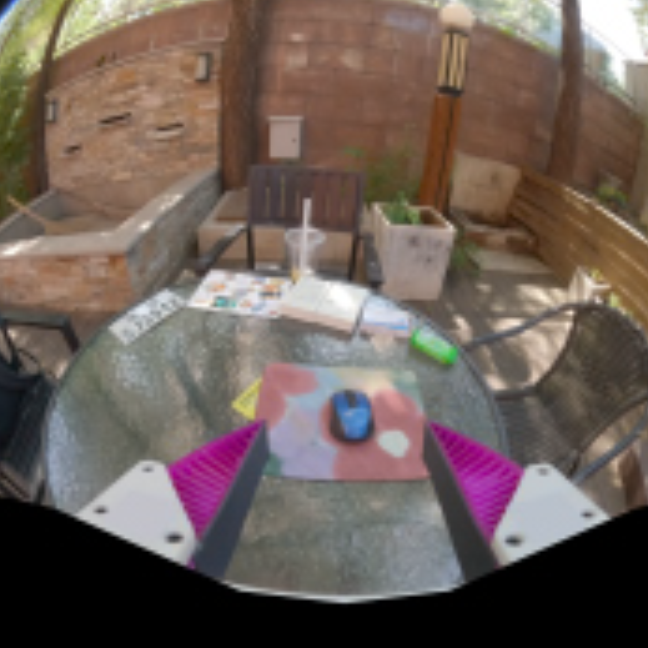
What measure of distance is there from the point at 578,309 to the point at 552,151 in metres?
2.941

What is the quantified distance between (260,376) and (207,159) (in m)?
3.104

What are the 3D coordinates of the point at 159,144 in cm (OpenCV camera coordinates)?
(-175.1, -182.1, 269.8)

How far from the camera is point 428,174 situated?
6.801ft

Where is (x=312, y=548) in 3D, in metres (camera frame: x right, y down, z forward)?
(-0.018, 0.264, 0.316)

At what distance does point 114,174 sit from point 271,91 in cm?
196.3

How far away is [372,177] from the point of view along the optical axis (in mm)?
3025

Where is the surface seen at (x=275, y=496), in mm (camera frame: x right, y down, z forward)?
(-64, 218, 371)

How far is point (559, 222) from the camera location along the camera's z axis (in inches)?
93.93

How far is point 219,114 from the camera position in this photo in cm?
258.4

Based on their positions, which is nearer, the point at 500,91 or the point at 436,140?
the point at 436,140

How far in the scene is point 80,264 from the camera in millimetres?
1515

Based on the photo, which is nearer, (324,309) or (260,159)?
(324,309)

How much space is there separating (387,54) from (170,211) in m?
2.570

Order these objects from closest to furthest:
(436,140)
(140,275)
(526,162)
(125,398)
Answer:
1. (125,398)
2. (140,275)
3. (436,140)
4. (526,162)

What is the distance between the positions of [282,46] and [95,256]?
8.602 ft

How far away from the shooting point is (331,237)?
2.397 meters

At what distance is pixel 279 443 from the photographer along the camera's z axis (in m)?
0.432

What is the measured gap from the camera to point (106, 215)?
118.68 inches

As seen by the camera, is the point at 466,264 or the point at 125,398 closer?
the point at 125,398

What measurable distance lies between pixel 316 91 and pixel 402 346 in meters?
3.125

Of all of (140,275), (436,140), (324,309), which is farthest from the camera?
(436,140)

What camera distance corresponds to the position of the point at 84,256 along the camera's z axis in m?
1.489
